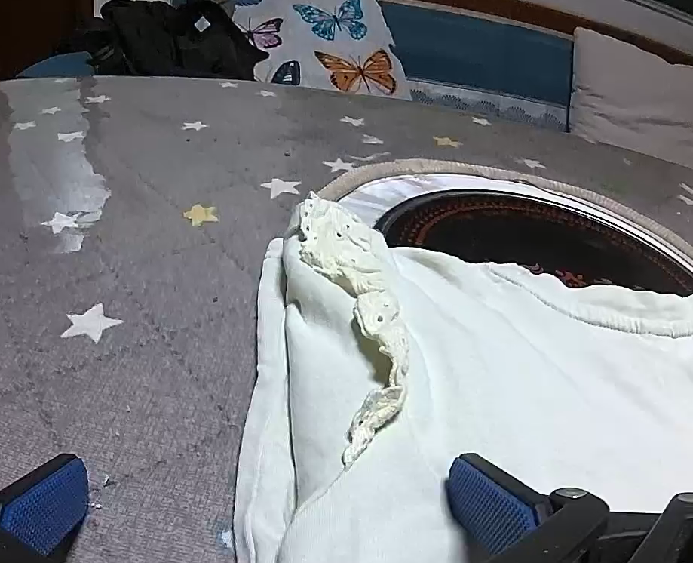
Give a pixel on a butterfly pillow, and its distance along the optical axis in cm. [333, 37], 153.5 cm
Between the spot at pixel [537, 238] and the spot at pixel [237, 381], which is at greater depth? The spot at pixel [537, 238].
